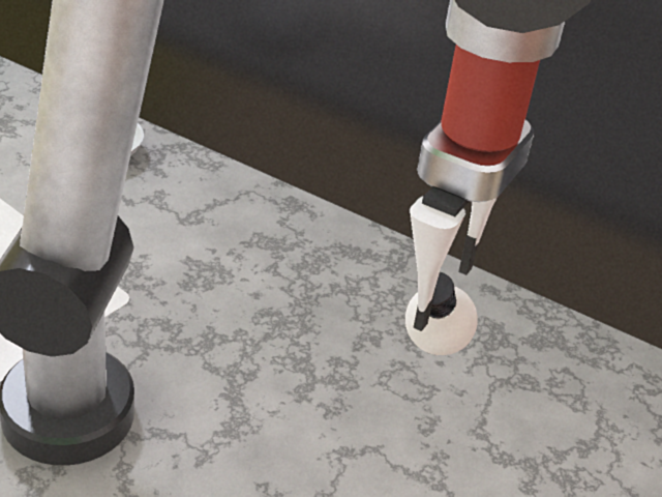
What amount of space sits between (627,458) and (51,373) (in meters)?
0.522

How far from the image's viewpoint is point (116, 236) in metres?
0.827

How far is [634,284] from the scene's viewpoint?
1.193 m

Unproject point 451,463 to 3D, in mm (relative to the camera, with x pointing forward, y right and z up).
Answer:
(945, 107, -192)

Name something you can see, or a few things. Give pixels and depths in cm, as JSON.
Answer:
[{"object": "bulb", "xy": [444, 320], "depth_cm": 75.2}]

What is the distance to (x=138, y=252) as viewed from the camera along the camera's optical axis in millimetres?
1108

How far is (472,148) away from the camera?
2.162ft

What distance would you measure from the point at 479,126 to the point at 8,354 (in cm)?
54.0

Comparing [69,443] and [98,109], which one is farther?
[69,443]

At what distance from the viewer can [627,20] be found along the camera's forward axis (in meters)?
1.037

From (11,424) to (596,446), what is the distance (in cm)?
52.4

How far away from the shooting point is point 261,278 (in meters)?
1.101

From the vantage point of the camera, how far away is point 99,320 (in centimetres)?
84.1

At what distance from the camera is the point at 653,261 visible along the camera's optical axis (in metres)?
1.166

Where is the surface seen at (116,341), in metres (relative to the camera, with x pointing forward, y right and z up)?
(1.007, -0.206, -0.089)

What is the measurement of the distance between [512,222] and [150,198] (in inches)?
16.44

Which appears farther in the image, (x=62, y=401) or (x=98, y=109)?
(x=62, y=401)
